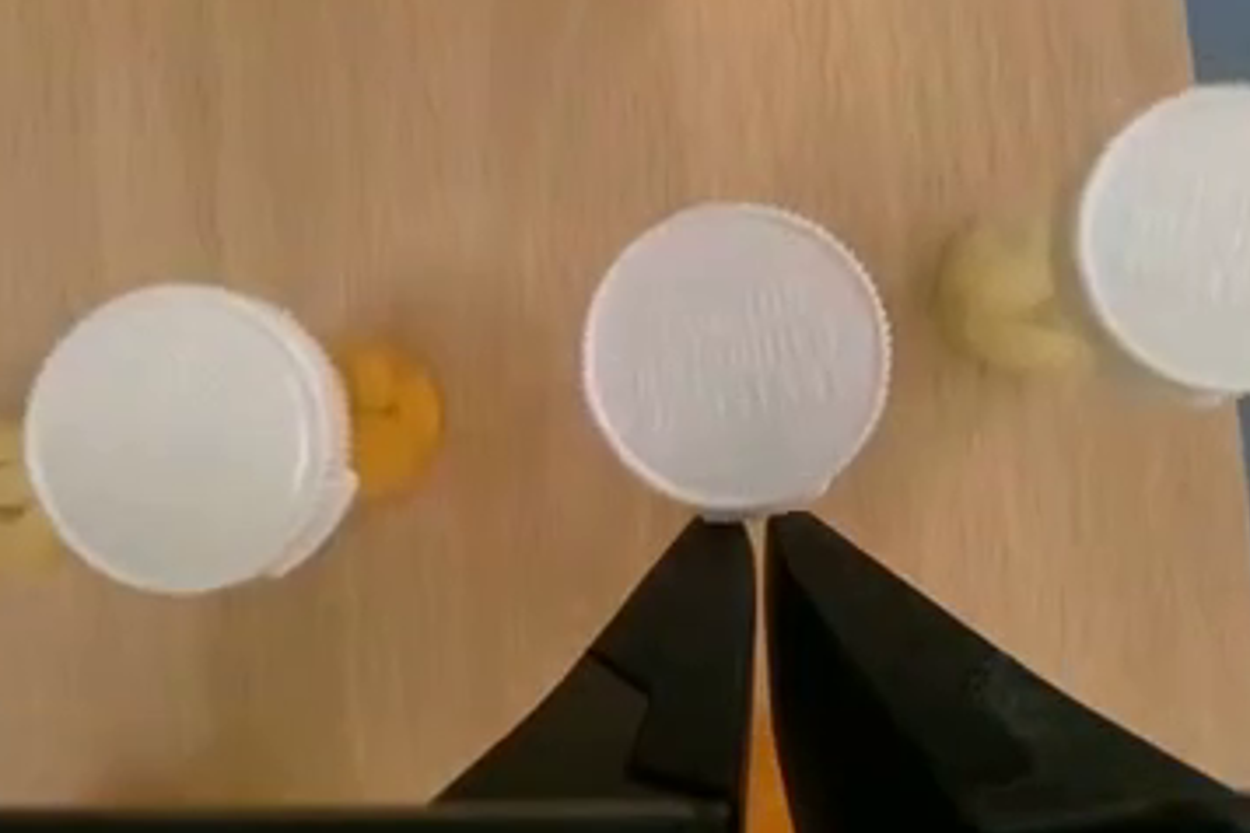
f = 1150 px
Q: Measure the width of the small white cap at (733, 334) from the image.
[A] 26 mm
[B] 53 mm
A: A
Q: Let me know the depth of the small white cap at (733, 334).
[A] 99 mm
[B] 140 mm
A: A
